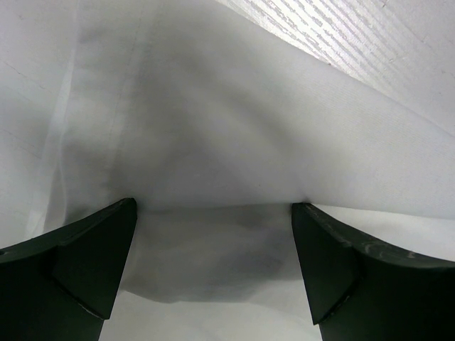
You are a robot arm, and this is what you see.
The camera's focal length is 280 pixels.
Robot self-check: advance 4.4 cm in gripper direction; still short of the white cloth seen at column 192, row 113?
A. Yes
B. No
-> B.
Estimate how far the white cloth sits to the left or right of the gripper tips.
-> Left 0.8 cm
